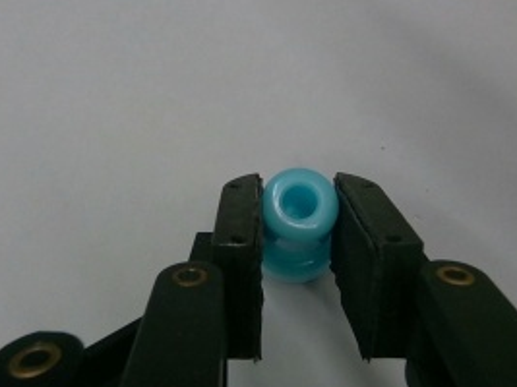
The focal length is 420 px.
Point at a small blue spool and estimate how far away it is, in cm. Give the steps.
Position in the image: (299, 192)
Opposite edges: (266, 225), (332, 225)
Size in the image = 332 - 266 = 66 px
Real size: about 1.2 cm
Depth = focal length * real size / size in the image = 420 * 1.2 / 66 = 7.6 cm
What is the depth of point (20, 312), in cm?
12.2
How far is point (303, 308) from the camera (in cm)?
11.7
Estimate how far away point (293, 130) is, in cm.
13.9
